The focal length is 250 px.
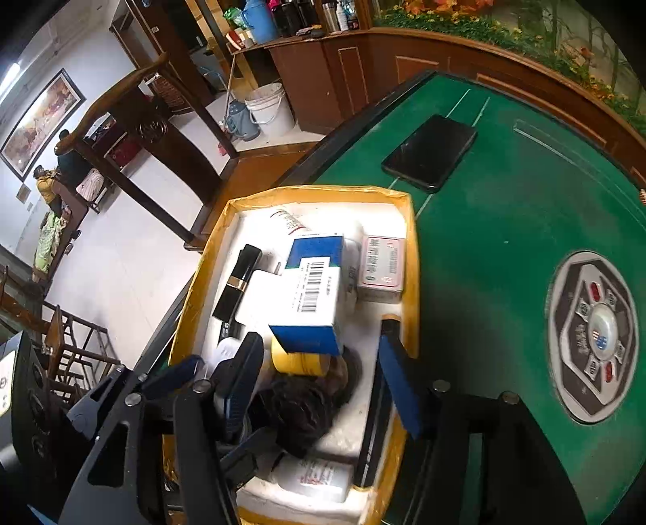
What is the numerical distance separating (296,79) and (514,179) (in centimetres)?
145.8

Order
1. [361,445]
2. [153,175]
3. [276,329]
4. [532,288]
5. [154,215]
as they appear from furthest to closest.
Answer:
[153,175] > [154,215] > [532,288] > [361,445] > [276,329]

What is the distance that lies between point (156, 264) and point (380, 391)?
1675 mm

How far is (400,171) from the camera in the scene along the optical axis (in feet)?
0.837

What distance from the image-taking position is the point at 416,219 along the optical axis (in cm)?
23.3

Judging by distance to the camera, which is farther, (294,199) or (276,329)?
(294,199)

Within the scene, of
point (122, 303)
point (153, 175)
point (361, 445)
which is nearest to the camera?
point (361, 445)

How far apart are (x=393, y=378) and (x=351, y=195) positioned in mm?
161

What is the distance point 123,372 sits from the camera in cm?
12.7

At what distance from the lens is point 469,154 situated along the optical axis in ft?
0.833

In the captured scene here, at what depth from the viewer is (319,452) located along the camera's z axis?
16.1 cm

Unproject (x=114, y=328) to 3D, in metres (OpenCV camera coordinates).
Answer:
(-1.457, 0.403, 1.269)

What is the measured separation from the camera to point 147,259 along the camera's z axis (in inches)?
56.73

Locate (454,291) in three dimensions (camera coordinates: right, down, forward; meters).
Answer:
(0.116, 0.018, 0.194)

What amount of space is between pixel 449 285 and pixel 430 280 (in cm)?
1.9

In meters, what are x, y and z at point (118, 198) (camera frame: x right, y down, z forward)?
(-2.411, -0.865, 2.135)

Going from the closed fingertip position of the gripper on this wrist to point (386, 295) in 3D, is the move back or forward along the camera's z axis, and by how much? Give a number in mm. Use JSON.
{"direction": "forward", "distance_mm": 54}

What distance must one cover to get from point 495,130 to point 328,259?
358 millimetres

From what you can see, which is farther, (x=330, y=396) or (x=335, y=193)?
(x=335, y=193)

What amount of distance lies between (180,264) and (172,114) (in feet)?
11.386

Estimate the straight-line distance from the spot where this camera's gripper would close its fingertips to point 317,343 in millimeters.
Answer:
4

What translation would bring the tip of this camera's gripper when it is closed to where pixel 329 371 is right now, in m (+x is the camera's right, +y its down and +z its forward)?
(0.005, 0.032, 0.032)

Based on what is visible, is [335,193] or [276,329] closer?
[276,329]

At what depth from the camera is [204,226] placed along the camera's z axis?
68.8 centimetres

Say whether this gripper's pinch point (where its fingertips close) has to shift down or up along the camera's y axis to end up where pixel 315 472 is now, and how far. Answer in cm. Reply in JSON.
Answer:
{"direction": "down", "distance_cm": 10.3}

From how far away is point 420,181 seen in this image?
243 millimetres

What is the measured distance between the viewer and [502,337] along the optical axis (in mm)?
165
